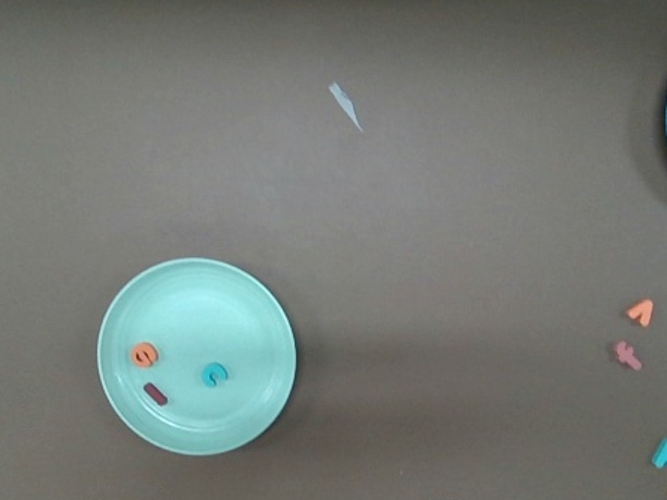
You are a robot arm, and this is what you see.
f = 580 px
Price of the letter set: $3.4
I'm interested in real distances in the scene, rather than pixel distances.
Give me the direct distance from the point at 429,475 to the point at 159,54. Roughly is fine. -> 20 inches or so.
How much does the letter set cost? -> The letter set costs $3.4.
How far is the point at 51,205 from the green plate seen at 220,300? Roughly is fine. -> My estimate is 8 inches.
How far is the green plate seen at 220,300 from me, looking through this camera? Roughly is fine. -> About 23 inches from the camera.
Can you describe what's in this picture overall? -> A pale mint-green round dish sits on a plain brownish-grey surface with a few small colourful pieces inside it, some shaped like letters. More small pieces in orange, pink and teal lie near the right edge. A thin, pale scrap lies on its own toward the top, and part of a dark object shows at the right edge.
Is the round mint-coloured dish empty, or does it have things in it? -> It has a few small pieces in it
